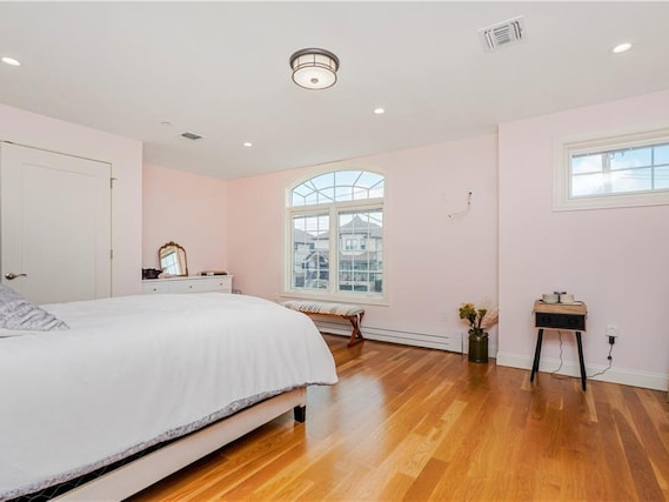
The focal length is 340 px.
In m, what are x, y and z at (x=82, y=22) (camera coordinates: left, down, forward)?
(1.52, -1.38, 2.10)

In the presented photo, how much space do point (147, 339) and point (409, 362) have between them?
2.80 metres

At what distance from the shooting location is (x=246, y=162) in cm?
520

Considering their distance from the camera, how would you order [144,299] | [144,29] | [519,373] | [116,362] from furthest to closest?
[519,373] > [144,299] > [144,29] > [116,362]

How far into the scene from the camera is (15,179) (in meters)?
3.32

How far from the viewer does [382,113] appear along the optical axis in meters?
3.36

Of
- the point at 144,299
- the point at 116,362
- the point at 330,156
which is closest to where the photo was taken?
the point at 116,362

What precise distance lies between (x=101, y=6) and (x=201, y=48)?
56 cm

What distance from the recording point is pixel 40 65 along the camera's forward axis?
2.57 meters

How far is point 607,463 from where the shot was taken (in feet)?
5.98

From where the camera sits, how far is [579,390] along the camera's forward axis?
2854 millimetres

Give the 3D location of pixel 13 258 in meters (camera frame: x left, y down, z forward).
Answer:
(3.04, 0.07, 3.32)

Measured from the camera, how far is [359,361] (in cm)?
372

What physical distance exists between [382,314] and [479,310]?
1314 millimetres

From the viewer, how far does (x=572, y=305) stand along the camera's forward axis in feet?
9.91

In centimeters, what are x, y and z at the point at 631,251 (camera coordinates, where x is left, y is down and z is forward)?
(-265, 0, 299)

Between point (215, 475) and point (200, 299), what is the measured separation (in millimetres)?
1158

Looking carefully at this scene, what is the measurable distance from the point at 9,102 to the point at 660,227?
589cm

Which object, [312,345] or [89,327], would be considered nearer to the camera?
[89,327]

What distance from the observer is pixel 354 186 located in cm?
502

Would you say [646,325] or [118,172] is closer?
[646,325]

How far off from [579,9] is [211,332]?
273cm
